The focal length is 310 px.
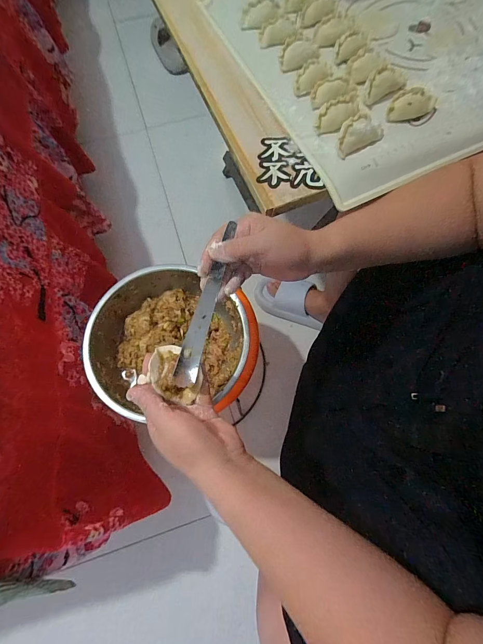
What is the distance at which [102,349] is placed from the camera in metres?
0.47

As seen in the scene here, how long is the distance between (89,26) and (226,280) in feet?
5.40

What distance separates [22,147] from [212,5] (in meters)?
0.43

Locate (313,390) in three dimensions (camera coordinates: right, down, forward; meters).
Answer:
(0.136, 0.128, 0.576)

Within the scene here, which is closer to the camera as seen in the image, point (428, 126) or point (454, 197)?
point (454, 197)

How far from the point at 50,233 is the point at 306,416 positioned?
0.59m

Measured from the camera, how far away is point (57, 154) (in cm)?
73.0

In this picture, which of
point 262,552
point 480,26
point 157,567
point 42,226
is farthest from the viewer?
point 157,567

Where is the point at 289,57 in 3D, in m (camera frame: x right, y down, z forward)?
(0.059, -0.326, 0.379)

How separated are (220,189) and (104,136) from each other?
16.91 inches

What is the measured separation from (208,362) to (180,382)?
17.8 centimetres

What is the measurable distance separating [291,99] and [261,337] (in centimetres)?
54.7

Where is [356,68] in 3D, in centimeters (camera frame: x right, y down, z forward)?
(13.7, -30.3, 36.7)

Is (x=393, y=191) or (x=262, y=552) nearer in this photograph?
(x=262, y=552)

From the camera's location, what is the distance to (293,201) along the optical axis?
331 mm

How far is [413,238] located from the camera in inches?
13.07

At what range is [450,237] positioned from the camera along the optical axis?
328 millimetres

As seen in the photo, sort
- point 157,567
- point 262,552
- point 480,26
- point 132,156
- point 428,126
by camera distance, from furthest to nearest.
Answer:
1. point 132,156
2. point 157,567
3. point 480,26
4. point 428,126
5. point 262,552

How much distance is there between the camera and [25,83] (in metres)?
0.68

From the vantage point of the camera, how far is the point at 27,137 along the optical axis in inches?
25.04

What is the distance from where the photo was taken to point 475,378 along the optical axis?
371 millimetres

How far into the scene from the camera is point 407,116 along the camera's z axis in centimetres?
35.4

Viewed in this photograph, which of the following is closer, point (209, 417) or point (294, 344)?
point (209, 417)
